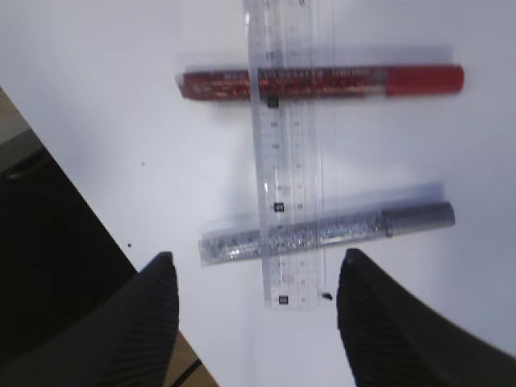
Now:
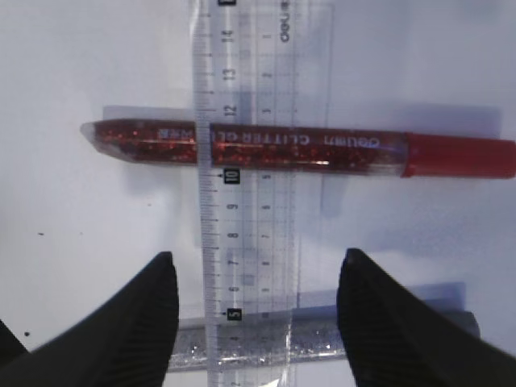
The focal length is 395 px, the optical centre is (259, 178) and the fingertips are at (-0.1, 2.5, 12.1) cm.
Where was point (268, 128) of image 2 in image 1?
[295, 68]
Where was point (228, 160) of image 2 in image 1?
[270, 92]
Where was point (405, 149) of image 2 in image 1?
[386, 76]
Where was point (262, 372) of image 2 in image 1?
[300, 256]
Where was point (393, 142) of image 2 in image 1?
[378, 71]
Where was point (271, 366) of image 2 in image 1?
[306, 249]
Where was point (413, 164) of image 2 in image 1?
[392, 87]
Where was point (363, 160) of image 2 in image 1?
[359, 83]
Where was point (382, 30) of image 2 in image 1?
out of view
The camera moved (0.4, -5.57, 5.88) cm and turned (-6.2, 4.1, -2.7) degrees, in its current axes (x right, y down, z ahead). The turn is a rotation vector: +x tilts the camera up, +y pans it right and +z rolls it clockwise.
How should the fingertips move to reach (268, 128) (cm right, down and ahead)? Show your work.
Same point in image 1: (295, 68)
Lens distortion: small
Without the rotation = (295, 68) rotated by (6.2, -4.1, 2.7) degrees = (274, 22)
Shift in y = 22 − 128 = -106 px
Pixels from centre = 22 − 178 = -156 px
Depth = (focal length × move down − pixels from centre × move ahead) / shift = (395 × (-5.57) − (-156) × 5.88) / (-106) = (-2200.15 − (-917.28)) / (-106) = -1282.87 / (-106) = 12.1 cm
Right of the camera = (x − centre x) × depth / focal length = (268 − 259) × 12.1 / 395 = 0.3 cm
Down from the camera = (y − centre y) × depth / focal length = (128 − 178) × 12.1 / 395 = -1.5 cm
From the fingertips = (right, down, depth) − fingertips = (0.3, -1.5, 12.1) − (-0.1, 2.5, 12.1) = (0.4, -4.0, 0.0) cm
Between the fingers? no
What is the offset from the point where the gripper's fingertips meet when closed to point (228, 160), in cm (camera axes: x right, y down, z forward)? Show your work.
Same point in image 1: (270, 92)
Lens distortion: small
Without the rotation = (270, 92) rotated by (6.2, -4.1, 2.7) degrees = (247, 46)
Shift in y = 46 − 160 = -114 px
Pixels from centre = 46 − 178 = -132 px
Depth = (focal length × move down − pixels from centre × move ahead) / shift = (395 × (-5.57) − (-132) × 5.88) / (-114) = (-2200.15 − (-776.16)) / (-114) = -1423.99 / (-114) = 12.5 cm
Right of the camera = (x − centre x) × depth / focal length = (228 − 259) × 12.5 / 395 = -1.0 cm
Down from the camera = (y − centre y) × depth / focal length = (160 − 178) × 12.5 / 395 = -0.6 cm
From the fingertips = (right, down, depth) − fingertips = (-1.0, -0.6, 12.5) − (-0.1, 2.5, 12.1) = (-0.9, -3.1, 0.4) cm
Between the fingers? no
